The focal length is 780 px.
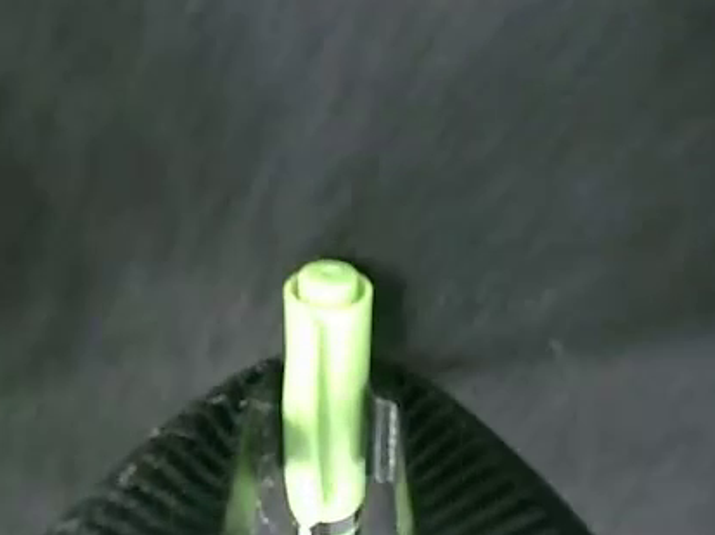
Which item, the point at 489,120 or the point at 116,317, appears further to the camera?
the point at 116,317

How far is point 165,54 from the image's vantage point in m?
0.096

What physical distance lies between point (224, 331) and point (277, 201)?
1.18 inches

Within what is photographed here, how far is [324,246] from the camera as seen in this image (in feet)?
0.371

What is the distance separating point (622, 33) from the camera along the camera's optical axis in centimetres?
8.6

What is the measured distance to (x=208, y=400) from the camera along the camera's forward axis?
116mm

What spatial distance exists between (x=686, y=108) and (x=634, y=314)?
35 mm

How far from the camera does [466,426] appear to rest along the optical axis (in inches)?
4.33

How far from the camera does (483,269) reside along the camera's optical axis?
0.112 m

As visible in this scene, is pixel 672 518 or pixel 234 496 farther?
pixel 672 518

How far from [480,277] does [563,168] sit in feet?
0.072

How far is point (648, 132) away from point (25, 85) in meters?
0.078

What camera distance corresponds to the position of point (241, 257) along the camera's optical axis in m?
0.116

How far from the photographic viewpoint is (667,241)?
0.344 ft

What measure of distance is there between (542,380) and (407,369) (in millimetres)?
23

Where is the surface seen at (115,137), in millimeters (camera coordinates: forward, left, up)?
(105, 32, 17)

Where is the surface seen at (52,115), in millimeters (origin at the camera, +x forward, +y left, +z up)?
(104, 39, 20)

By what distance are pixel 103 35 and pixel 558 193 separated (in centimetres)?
5.9

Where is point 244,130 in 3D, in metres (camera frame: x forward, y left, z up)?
(0.101, 0.014, 0.018)

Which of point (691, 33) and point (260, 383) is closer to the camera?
point (691, 33)

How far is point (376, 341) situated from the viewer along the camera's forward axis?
0.125 m
